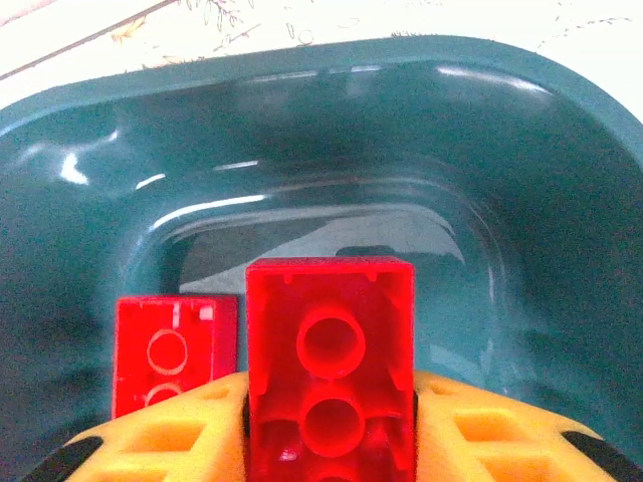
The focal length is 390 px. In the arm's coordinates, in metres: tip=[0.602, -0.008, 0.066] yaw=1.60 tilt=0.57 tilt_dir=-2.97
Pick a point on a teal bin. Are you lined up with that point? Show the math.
Teal bin: pixel (378, 160)
Spot straight below the gripper: (329, 390)
Gap right in the image ≈ 0.015 m
Gap up in the image ≈ 0.065 m
Image right, in the arm's axes = (cos(yaw), sin(yaw)) = (cos(1.60), sin(1.60)) = (-0.029, 1.000)
Image up, in the arm's axes = (-sin(yaw), cos(yaw)) = (-1.000, -0.029)
Move = gap right × image right + gap up × image up = 0.015 × (-0.029, 1.000) + 0.065 × (-1.000, -0.029) = (-0.065, 0.013) m
New position = tip + move = (0.602, -0.008) + (-0.065, 0.013) = (0.537, 0.005) m
Length of the move = √((-0.065)² + 0.013²) = 0.066 m
Lined up (within 0.02 m)? 0.066 ≥ 0.02, so no
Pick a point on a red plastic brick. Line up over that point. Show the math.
Red plastic brick: pixel (332, 318)
Spot straight below the gripper: (329, 390)
Gap right in the image ≈ 0.003 m
Gap up in the image ≈ 0.018 m
Image right, in the arm's axes = (cos(yaw), sin(yaw)) = (cos(1.60), sin(1.60)) = (-0.029, 1.000)
Image up, in the arm's axes = (-sin(yaw), cos(yaw)) = (-1.000, -0.029)
Move = gap right × image right + gap up × image up = 0.003 × (-0.029, 1.000) + 0.018 × (-1.000, -0.029) = (-0.018, 0.002) m
New position = tip + move = (0.602, -0.008) + (-0.018, 0.002) = (0.584, -0.006) m
Length of the move = √((-0.018)² + 0.002²) = 0.018 m
Lined up before moving (within 0.02 m)? 0.018 < 0.02, so yes
